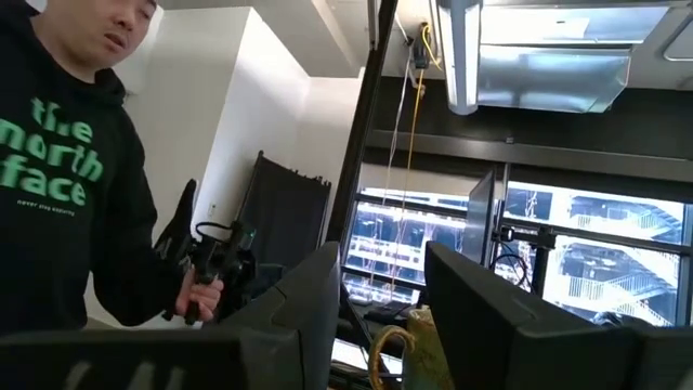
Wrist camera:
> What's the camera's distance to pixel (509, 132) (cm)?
345.1
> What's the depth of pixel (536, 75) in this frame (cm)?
284.4
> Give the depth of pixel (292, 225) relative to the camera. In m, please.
3.464
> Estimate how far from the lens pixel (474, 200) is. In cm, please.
136.8
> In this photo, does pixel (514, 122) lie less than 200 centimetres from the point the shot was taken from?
No
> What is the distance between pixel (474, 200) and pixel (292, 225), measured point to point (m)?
2.370
